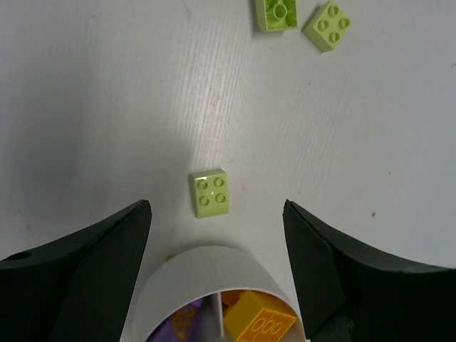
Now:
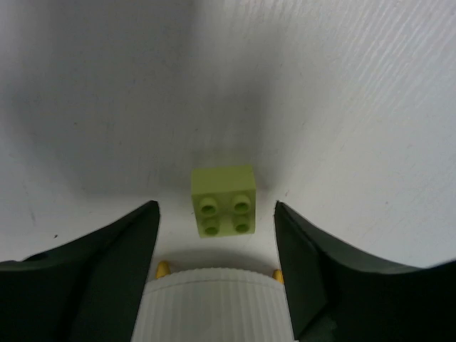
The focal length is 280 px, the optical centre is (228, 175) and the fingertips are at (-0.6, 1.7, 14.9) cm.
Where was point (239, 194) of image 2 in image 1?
[218, 172]
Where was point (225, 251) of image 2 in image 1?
[213, 233]
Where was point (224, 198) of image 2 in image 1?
[210, 175]
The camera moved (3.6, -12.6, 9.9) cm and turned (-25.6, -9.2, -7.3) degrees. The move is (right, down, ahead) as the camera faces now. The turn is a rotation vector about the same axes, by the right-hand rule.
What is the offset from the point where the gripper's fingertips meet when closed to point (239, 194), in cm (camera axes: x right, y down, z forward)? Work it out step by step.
Match in image 1: (218, 172)
Lens distortion: small
With the camera's turn undone = (218, 172) rotated by (25.6, 9.2, 7.3) degrees = (275, 38)
Parallax in y = 38 − 194 = -156 px
Pixels from centre = 38 − 175 = -137 px
Depth = (focal length × move down − pixels from centre × move ahead) ÷ parallax = (280 × (-12.6) − (-137) × 9.9) ÷ (-156) = (-3528 − (-1356.3)) ÷ (-156) = -2171.7 ÷ (-156) = 13.9 cm
Right of the camera = (x − centre x) × depth ÷ focal length = (239 − 228) × 13.9 ÷ 280 = 0.5 cm
Down from the camera = (y − centre y) × depth ÷ focal length = (194 − 175) × 13.9 ÷ 280 = 0.9 cm
From the fingertips = (right, down, depth) − fingertips = (0.5, 0.9, 13.9) − (-0.6, 1.7, 14.9) = (1.1, -0.8, -1.0) cm
Would closing now pinch that exact spot? maybe
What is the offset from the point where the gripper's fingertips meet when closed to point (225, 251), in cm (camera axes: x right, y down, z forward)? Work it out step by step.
Match in image 1: (213, 233)
Lens distortion: small
With the camera's turn undone = (213, 233) rotated by (25.6, 9.2, 7.3) degrees = (260, 106)
Parallax in y = 106 − 251 = -145 px
Pixels from centre = 106 − 175 = -69 px
Depth = (focal length × move down − pixels from centre × move ahead) ÷ parallax = (280 × (-12.6) − (-69) × 9.9) ÷ (-145) = (-3528 − (-683.1)) ÷ (-145) = -2844.9 ÷ (-145) = 19.6 cm
Right of the camera = (x − centre x) × depth ÷ focal length = (225 − 228) × 19.6 ÷ 280 = -0.2 cm
Down from the camera = (y − centre y) × depth ÷ focal length = (251 − 175) × 19.6 ÷ 280 = 5.3 cm
From the fingertips = (right, down, depth) − fingertips = (-0.2, 5.3, 19.6) − (-0.6, 1.7, 14.9) = (0.4, 3.6, 4.7) cm
Would closing now pinch that exact spot? no
